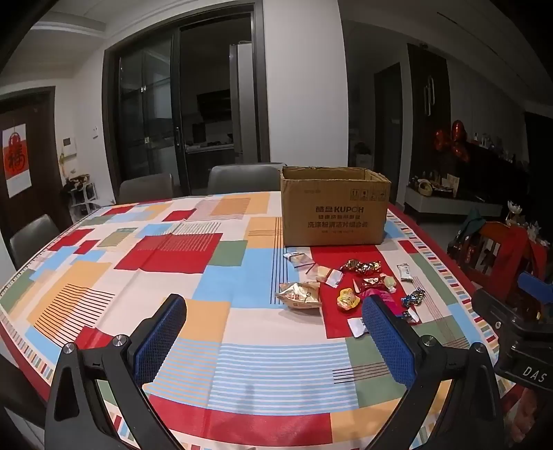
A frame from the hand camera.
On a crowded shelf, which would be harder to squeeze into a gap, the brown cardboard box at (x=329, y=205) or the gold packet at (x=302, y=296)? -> The brown cardboard box
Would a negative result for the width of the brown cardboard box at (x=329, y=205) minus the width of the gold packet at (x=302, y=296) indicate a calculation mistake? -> Yes
